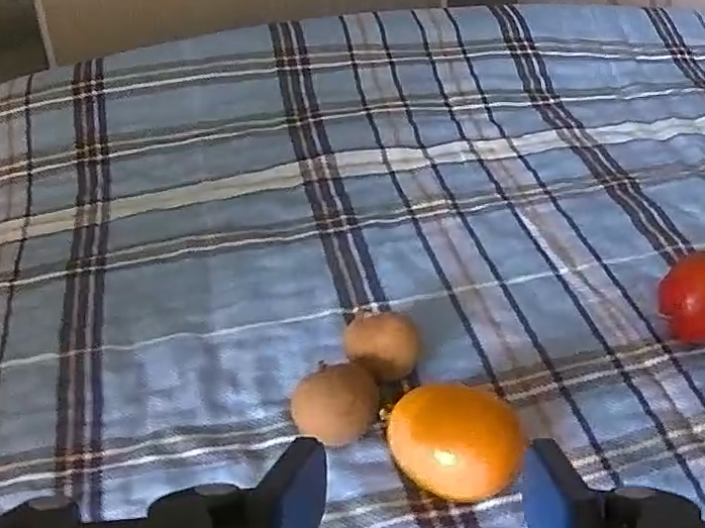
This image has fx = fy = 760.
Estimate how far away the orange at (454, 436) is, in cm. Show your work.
Physical span ≈ 3.1 cm
Endpoints: (443, 498), (464, 386)
Apparent span = √((464 - 443)² + (498 - 386)²) = 114 px
Distance from the camera = focal length · physical span / apparent span = 760 · 3.1 / 114 = 20.7 cm
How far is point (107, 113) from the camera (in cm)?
34.7
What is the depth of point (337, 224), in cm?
30.8
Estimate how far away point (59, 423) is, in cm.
22.8
